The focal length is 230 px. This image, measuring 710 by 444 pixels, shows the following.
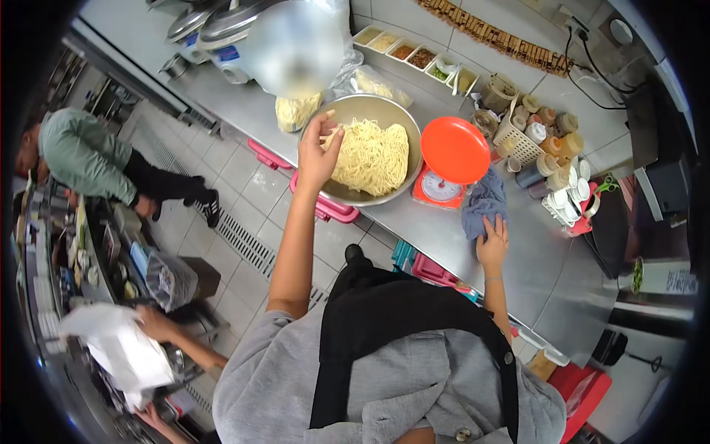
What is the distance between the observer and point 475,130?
0.44 meters

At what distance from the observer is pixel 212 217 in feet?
4.71

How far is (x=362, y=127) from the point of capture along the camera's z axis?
0.60 metres

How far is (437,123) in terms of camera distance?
439mm

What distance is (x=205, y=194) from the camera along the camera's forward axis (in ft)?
4.68

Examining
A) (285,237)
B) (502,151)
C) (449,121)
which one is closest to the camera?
(285,237)

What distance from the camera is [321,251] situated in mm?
1421

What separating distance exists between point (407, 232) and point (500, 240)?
0.840 ft

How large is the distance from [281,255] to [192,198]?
1.64m

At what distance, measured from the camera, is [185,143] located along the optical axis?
1595mm

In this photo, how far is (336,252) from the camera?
1.39 meters

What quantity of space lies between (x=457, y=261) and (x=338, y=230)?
3.074ft

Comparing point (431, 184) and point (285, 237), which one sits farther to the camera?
point (431, 184)

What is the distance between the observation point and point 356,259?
132.4cm

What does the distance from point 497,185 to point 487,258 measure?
23.5 centimetres

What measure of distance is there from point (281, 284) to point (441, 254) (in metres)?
0.42

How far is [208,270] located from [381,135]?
155.8 cm

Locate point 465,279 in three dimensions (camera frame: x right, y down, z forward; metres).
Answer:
(0.295, 0.160, 0.574)

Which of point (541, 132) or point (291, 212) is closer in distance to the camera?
point (291, 212)

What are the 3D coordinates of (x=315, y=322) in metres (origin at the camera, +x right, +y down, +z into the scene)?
(-0.050, 0.113, 0.237)

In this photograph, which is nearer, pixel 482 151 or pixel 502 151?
pixel 482 151

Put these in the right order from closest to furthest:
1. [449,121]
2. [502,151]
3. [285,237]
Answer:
[285,237], [449,121], [502,151]

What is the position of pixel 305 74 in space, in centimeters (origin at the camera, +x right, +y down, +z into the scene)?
(-17.7, -48.5, 62.1)
